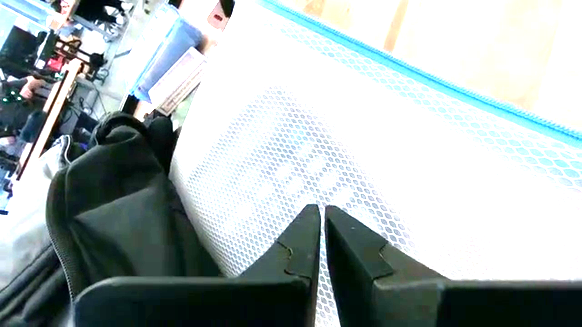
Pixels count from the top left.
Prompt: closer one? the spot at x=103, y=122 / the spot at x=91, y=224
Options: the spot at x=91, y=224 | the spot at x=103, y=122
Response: the spot at x=91, y=224

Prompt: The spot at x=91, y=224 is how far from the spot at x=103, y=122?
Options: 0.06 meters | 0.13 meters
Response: 0.13 meters

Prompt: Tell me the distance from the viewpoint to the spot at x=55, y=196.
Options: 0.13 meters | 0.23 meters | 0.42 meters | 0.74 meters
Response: 0.23 meters

